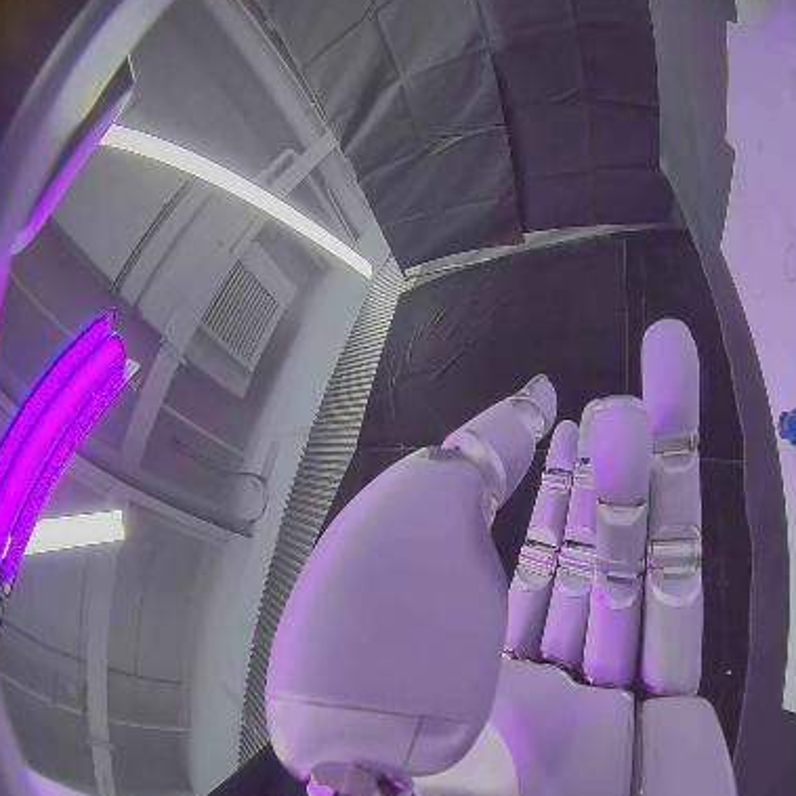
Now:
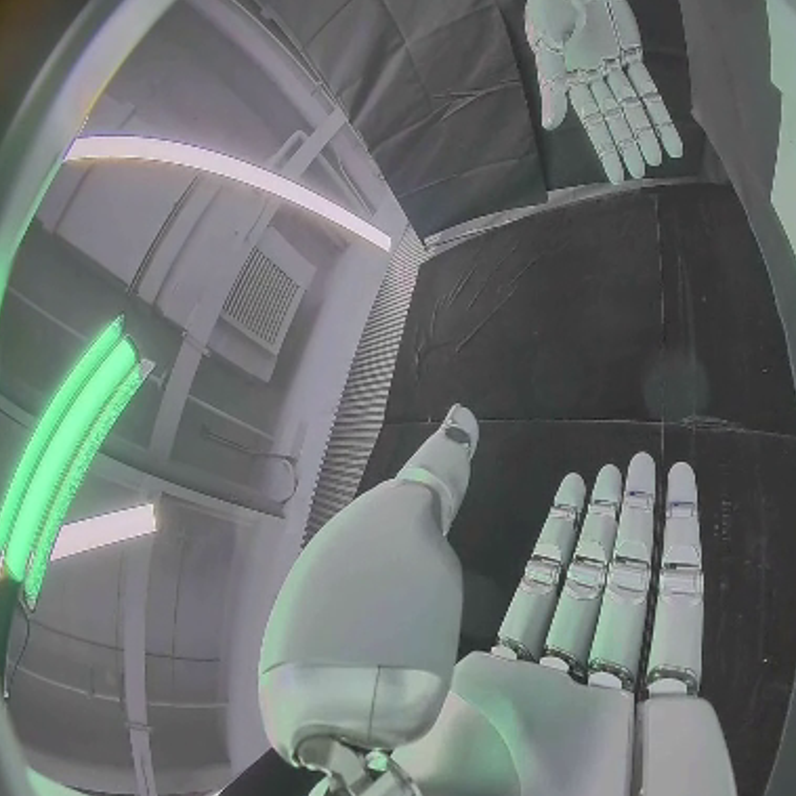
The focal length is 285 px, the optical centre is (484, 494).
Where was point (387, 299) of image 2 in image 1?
[365, 325]
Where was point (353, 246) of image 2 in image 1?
[335, 270]
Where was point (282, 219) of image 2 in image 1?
[267, 235]
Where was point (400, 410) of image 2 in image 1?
[373, 434]
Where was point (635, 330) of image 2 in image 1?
[601, 366]
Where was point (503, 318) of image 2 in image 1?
[476, 351]
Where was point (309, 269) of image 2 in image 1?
[290, 289]
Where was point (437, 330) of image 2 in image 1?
[413, 360]
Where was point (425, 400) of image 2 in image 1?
[399, 426]
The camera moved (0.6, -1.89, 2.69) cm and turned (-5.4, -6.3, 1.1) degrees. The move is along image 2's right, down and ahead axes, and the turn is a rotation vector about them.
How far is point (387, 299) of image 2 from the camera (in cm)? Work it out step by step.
In image 1: (365, 325)
Lens distortion: too large to triangulate
Depth by eye ≈ 140.1 cm
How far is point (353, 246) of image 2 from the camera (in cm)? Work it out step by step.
In image 1: (335, 270)
Lens distortion: too large to triangulate
Depth by eye ≈ 178.3 cm
